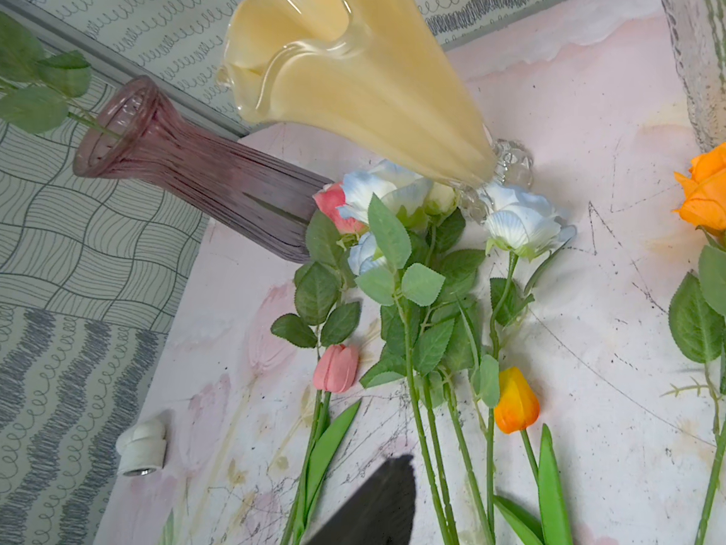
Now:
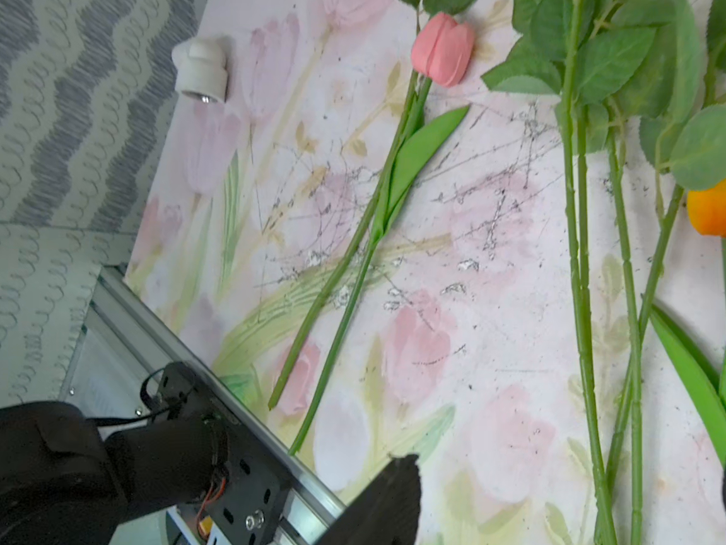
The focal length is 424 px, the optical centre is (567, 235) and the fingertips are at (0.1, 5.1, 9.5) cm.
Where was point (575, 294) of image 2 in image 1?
[440, 514]
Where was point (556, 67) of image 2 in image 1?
[404, 359]
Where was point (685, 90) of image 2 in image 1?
[477, 348]
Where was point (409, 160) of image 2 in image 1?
[320, 458]
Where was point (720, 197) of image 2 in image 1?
[504, 407]
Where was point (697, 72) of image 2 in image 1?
[486, 332]
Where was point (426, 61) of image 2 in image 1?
[323, 381]
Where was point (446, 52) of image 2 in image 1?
[337, 369]
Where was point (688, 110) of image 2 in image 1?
[479, 359]
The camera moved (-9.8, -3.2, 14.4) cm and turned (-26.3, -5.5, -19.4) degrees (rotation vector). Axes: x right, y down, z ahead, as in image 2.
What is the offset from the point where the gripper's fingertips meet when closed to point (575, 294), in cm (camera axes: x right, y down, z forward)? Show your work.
Same point in image 1: (440, 514)
Lens distortion: small
Corrected for the turn = (440, 514) rotated by (26.3, 5.5, 19.4) degrees = (456, 247)
Shift in x = 456 - 575 = -119 px
Pixels from centre = 456 - 567 = -111 px
Depth = (focal length × move right - pixels from centre × move ahead) / shift = (424 × (-9.8) - (-111) × 14.4) / (-119) = (-4155.2 - (-1598.4)) / (-119) = -2556.8 / (-119) = 21.5 cm
Right of the camera ≈ 0.4 cm
Down from the camera ≈ 2.8 cm
From the fingertips = (right, down, depth) - fingertips = (0.4, 2.8, 21.5) - (0.1, 5.1, 9.5) = (0.3, -2.3, 12.0) cm
Between the fingers? no
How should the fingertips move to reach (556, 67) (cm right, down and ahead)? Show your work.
Same point in image 1: (404, 359)
Lens distortion: small
Corrected for the turn = (404, 359) rotated by (26.3, 5.5, 19.4) degrees = (451, 110)
Shift in x = 451 - 556 = -105 px
Pixels from centre = 451 - 567 = -116 px
Depth = (focal length × move right - pixels from centre × move ahead) / shift = (424 × (-9.8) - (-116) × 14.4) / (-105) = (-4155.2 - (-1670.4)) / (-105) = -2484.8 / (-105) = 23.7 cm
Right of the camera ≈ -0.6 cm
Down from the camera ≈ -8.7 cm
From the fingertips = (right, down, depth) - fingertips = (-0.6, -8.7, 23.7) - (0.1, 5.1, 9.5) = (-0.7, -13.8, 14.2) cm
Between the fingers? no
